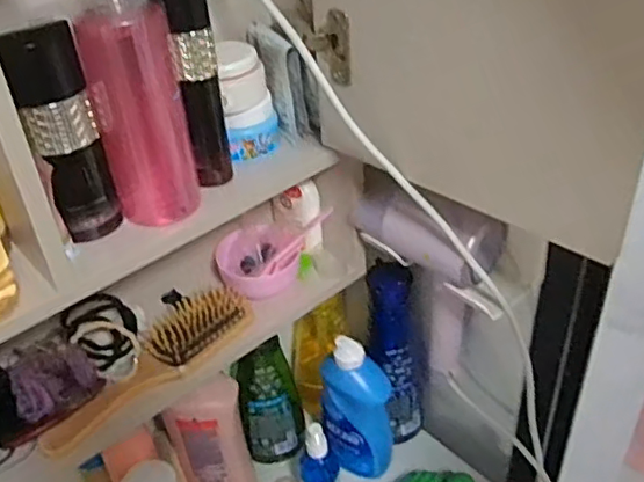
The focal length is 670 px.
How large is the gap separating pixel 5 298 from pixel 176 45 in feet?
0.709

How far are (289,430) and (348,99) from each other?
0.420 m

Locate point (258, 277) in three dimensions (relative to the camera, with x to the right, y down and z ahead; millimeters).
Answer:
(-63, 34, 650)

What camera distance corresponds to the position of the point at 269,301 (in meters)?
0.646

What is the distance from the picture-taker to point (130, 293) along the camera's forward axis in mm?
655

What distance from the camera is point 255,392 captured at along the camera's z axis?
0.748m

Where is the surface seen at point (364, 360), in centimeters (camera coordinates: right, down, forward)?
(4.4, 12.6, 71.8)

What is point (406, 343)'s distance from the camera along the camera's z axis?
2.456 feet

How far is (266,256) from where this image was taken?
661 mm

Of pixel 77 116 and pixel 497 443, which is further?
pixel 497 443

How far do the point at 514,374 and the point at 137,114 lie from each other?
0.466m

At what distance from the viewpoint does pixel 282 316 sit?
0.649 metres

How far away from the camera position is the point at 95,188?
502mm

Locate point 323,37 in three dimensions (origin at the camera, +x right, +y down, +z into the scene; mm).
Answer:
(0, -163, 529)

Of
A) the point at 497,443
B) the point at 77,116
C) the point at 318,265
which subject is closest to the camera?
the point at 77,116

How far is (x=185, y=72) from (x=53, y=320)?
10.07 inches

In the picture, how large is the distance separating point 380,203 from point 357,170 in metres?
0.037

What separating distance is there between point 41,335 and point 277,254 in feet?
0.750

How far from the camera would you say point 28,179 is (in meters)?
0.413

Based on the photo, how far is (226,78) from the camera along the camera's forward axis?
54.1 centimetres

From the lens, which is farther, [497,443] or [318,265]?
[497,443]

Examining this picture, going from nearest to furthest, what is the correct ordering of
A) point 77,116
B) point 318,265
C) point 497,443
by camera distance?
point 77,116 < point 318,265 < point 497,443
